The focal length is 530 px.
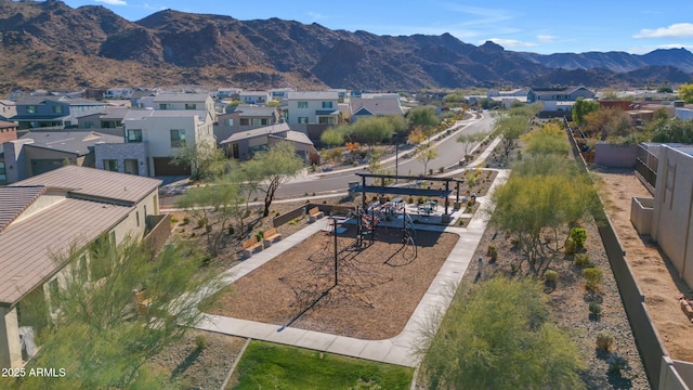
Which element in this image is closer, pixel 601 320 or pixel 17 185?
pixel 601 320

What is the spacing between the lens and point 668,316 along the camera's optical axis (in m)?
19.4

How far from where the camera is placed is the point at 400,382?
16.0m

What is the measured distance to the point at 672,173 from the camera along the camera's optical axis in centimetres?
2631

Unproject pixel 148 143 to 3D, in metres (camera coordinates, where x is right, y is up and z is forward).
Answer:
(-20.33, 5.29, 54.38)

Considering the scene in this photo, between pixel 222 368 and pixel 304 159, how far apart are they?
4408cm

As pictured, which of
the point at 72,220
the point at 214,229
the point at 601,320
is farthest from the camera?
the point at 214,229

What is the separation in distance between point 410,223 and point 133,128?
34.6 m

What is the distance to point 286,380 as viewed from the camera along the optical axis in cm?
1650

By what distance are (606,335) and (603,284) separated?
621 centimetres

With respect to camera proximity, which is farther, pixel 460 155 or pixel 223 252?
pixel 460 155

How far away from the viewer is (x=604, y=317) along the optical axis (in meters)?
19.3

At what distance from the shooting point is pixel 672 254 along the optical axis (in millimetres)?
25109

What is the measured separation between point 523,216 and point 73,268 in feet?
54.8

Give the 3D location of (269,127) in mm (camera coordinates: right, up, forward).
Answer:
(-9816, 8580, 67000)

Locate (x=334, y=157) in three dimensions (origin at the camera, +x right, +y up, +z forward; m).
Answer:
(-1.56, 4.68, 66.19)

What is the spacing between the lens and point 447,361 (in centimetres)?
1194

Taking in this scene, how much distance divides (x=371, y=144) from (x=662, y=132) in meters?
36.8

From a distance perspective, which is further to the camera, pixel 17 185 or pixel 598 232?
pixel 598 232

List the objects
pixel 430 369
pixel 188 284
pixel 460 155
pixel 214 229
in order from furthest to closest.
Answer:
pixel 460 155 > pixel 214 229 > pixel 188 284 > pixel 430 369

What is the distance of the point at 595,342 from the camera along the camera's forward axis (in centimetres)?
1745

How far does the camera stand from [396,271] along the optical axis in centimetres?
2550

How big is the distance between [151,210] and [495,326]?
1062 inches
